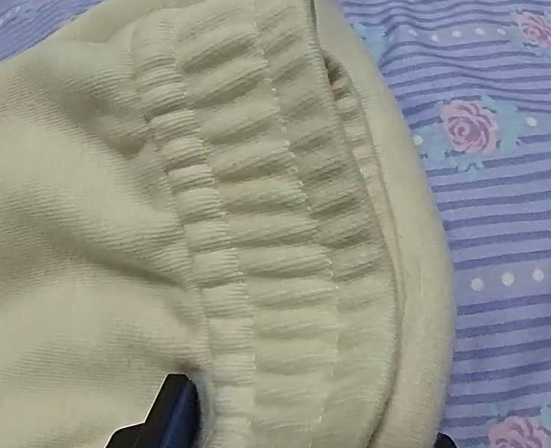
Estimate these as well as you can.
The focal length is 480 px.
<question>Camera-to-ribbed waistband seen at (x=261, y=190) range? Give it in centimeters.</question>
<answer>11.4 cm</answer>
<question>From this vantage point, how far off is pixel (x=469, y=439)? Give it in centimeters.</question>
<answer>10.9 cm</answer>
